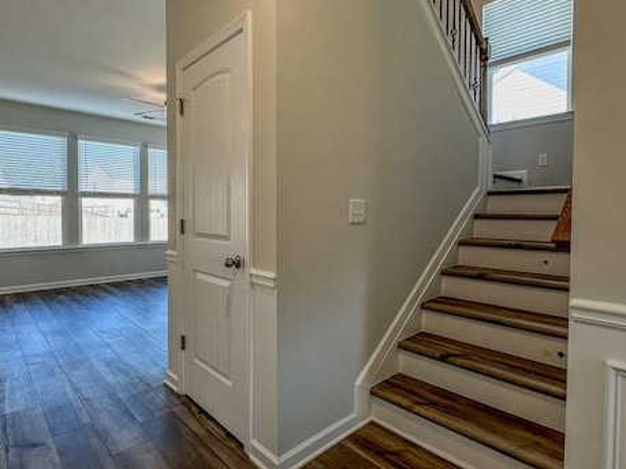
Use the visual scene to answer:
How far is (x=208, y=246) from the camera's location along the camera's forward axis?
81.5 inches

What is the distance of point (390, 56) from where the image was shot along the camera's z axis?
6.62 ft

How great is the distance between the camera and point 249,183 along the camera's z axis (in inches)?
66.6

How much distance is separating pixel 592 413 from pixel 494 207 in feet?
6.78

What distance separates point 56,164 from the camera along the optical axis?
5.54 m

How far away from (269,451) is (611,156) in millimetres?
1723

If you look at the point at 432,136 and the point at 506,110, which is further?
the point at 506,110

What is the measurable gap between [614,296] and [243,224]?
1.42 metres

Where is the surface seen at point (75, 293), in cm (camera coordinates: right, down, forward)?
(-331, 81, 532)

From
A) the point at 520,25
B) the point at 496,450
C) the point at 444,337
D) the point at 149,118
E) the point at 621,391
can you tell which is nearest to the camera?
the point at 621,391

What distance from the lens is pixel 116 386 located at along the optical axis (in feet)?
8.35

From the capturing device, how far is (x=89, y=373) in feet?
8.99

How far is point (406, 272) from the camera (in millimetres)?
2206

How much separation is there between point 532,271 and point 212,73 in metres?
2.19

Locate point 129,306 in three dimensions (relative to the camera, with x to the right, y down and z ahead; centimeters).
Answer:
(-221, 86, 458)

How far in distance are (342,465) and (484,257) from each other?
1567 mm

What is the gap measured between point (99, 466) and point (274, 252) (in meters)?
1.29

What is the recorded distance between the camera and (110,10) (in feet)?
9.33

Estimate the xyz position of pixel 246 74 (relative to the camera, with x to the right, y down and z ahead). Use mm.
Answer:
(-303, -745, 1677)

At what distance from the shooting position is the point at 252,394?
1.77 metres

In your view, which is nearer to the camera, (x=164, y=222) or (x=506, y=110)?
(x=506, y=110)

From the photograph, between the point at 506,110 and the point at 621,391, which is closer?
the point at 621,391

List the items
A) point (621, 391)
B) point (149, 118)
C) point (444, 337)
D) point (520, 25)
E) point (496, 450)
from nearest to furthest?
point (621, 391) < point (496, 450) < point (444, 337) < point (520, 25) < point (149, 118)
